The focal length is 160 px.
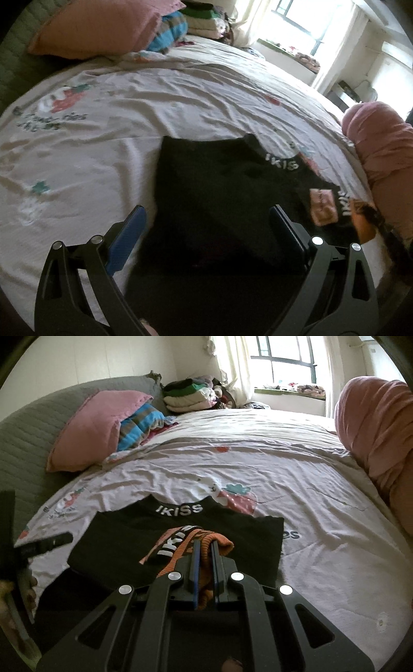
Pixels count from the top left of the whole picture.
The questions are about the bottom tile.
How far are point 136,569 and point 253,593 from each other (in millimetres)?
194

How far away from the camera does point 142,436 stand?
0.69 metres

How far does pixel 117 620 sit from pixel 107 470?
64.3 cm

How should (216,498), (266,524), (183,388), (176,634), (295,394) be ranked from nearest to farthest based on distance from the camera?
(176,634), (266,524), (216,498), (183,388), (295,394)

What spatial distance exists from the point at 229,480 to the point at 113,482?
0.38 m

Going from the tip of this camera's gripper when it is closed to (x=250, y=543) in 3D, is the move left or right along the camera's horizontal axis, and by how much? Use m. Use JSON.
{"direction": "right", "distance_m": 0.064}

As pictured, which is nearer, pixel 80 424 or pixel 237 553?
pixel 237 553

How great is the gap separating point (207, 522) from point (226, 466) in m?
0.21

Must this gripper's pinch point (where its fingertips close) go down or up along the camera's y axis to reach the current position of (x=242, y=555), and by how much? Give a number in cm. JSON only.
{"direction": "down", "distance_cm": 3.0}

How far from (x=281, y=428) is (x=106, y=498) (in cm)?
83.8

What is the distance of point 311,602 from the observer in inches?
5.46

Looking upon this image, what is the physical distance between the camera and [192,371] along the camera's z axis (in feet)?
6.05

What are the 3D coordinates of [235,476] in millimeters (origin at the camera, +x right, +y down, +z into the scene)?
(73, -70, 375)

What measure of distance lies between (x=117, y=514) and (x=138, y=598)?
311mm

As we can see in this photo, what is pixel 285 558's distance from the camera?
0.654ft

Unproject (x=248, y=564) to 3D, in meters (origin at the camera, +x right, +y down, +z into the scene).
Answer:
(0.056, 0.075, 0.191)

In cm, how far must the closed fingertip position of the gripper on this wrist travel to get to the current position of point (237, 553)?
9.4

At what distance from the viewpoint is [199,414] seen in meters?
1.27

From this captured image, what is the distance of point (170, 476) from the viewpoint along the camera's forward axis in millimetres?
422

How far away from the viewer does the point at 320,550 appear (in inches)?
7.62

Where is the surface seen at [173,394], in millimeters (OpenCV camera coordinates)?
(-351, -1222, 1390)

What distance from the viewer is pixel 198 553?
100mm

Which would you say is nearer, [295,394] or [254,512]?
[254,512]

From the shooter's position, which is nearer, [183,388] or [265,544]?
[265,544]

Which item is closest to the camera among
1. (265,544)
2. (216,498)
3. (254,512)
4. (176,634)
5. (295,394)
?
(176,634)

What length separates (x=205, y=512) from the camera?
0.29 m

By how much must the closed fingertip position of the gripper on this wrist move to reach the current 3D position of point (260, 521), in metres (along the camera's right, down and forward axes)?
(0.088, -0.012, 0.112)
